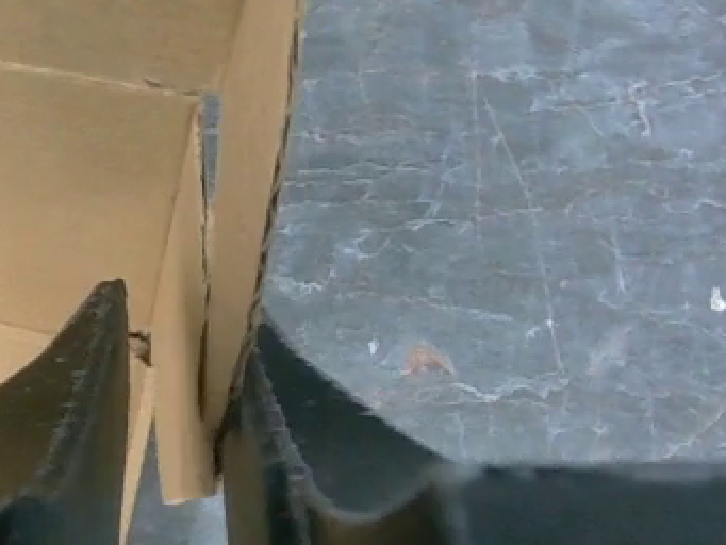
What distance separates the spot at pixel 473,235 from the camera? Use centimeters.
39
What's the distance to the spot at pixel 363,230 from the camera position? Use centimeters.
38
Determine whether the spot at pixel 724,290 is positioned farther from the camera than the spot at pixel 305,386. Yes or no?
yes
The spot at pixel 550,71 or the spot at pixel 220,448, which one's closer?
spot at pixel 220,448
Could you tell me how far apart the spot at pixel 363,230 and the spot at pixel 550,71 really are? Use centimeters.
10
